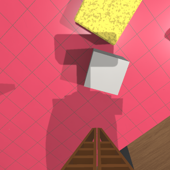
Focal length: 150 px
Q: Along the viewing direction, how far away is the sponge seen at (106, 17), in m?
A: around 0.187m
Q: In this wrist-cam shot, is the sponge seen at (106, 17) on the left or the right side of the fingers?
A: right
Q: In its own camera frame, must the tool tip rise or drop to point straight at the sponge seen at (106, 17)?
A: up
